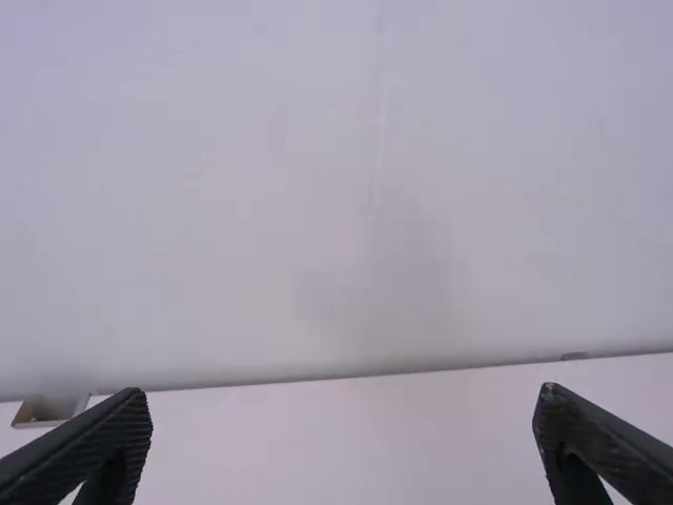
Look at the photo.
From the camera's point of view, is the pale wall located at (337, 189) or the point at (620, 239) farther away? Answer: The point at (620, 239)
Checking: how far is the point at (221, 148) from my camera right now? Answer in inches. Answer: Approximately 11.7in
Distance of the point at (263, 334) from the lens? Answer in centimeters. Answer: Approximately 41.6cm
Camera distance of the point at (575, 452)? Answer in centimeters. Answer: Approximately 7.8cm
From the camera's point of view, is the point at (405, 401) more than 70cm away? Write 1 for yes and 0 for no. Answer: 0
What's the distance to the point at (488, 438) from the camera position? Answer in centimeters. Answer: Approximately 39.7cm
